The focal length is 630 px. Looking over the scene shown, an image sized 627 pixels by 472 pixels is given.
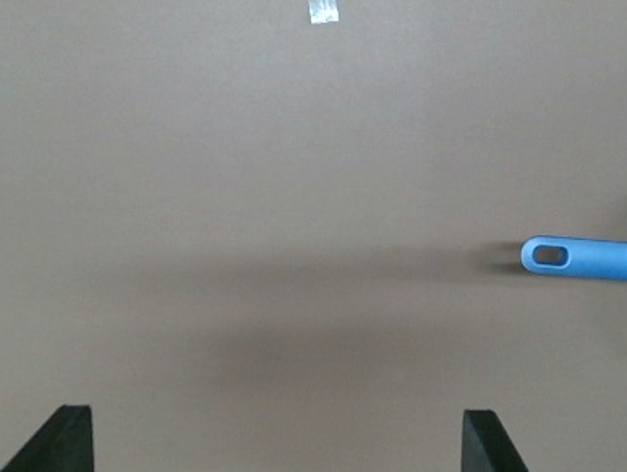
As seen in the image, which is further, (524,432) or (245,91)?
(524,432)

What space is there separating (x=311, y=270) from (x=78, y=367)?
24.4 cm

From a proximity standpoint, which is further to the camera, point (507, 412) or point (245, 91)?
point (507, 412)

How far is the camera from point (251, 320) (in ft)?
1.98

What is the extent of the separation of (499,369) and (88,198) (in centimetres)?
42.1

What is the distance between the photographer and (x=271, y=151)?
573mm

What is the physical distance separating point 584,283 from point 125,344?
439 mm

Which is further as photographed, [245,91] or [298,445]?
[298,445]

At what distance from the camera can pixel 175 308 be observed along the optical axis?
0.60 metres

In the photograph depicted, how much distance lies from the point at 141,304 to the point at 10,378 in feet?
0.49

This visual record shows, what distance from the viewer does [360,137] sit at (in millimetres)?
570

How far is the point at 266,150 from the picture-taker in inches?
22.55

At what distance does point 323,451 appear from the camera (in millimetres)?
629

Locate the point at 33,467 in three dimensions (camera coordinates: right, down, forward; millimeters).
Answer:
(-54, 45, 126)

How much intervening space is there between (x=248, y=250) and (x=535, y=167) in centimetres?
27.7

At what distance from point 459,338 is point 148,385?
30.1 centimetres

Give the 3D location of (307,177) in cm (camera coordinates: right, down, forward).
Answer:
(-0.6, -5.4, 57.7)

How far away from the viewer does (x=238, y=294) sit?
1.966 ft

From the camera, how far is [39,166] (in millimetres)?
577

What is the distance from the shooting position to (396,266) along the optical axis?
593 mm

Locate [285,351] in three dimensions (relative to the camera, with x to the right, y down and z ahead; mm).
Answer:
(-26, 108, 609)
